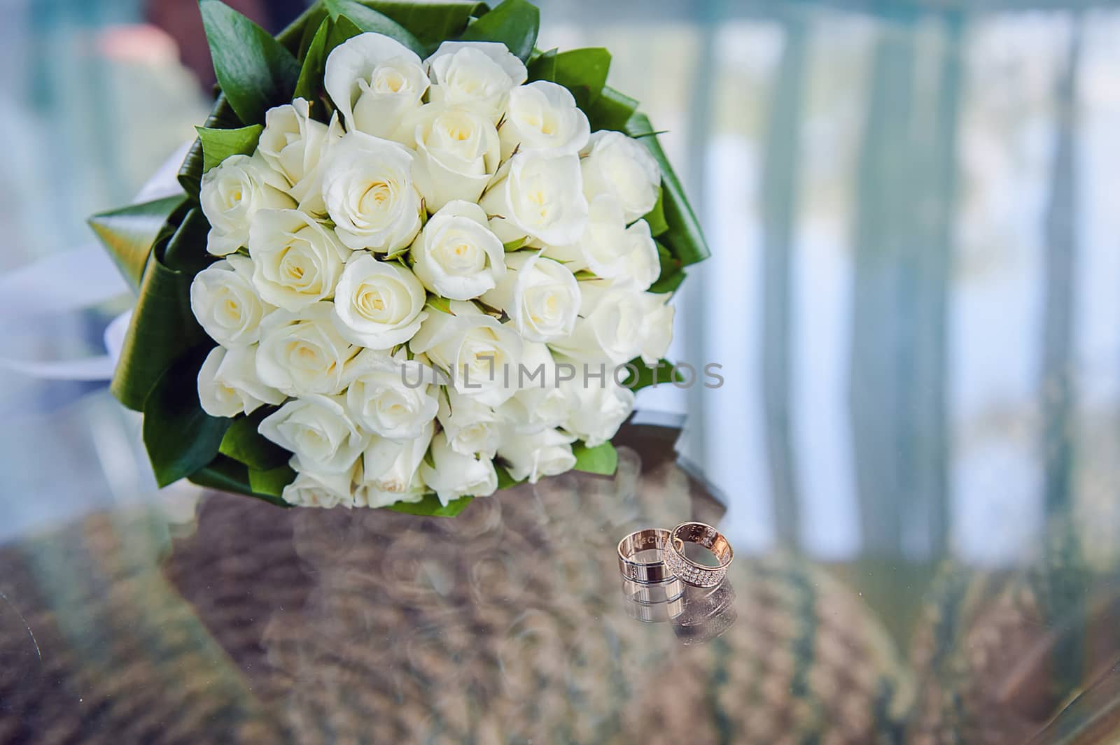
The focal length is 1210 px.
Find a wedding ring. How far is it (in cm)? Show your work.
Location: (691, 566)
Edge pixels: (670, 535), (726, 574)
Size in pixels = √((726 - 670)² + (574 - 535)²) = 68 px
Physical size ≈ 2.3 cm
Distance from the camera = focal length × physical size / size in pixels = 1210 × 2.3 / 68 = 40.9 cm
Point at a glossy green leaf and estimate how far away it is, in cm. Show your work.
Location: (157, 329)
Edge pixels: (134, 407), (188, 226)
Size in pixels = √((188 - 134)² + (407 - 226)²) = 189 px
Physical size ≈ 6.4 cm
Distance from the camera = focal length × physical size / size in pixels = 1210 × 6.4 / 189 = 41.0 cm
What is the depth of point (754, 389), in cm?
51.6
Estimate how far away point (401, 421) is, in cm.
37.3
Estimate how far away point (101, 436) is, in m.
0.491
